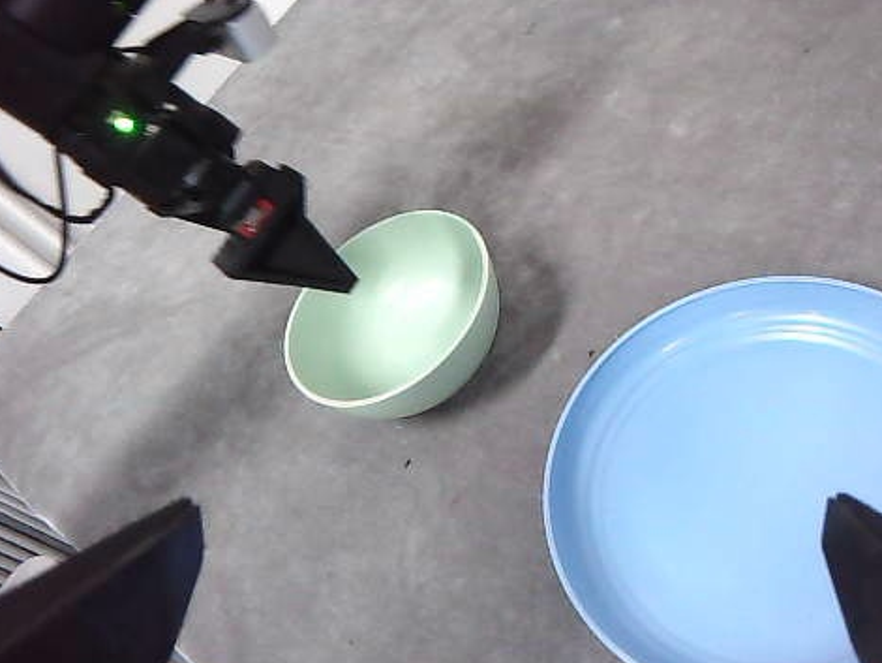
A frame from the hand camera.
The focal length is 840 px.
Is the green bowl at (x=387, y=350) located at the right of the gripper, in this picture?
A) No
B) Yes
A
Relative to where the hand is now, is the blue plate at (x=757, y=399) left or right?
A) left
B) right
B
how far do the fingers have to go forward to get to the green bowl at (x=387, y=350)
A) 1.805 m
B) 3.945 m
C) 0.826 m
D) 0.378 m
D
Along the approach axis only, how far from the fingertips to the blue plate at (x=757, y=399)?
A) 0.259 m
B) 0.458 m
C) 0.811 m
A
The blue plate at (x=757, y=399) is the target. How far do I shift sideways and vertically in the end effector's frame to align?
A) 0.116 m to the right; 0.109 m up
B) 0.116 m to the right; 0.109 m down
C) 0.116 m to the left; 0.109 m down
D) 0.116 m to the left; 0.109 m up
B
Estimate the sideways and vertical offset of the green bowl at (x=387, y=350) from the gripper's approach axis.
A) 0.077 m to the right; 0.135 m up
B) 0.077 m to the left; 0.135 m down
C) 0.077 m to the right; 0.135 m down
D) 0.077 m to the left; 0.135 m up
B
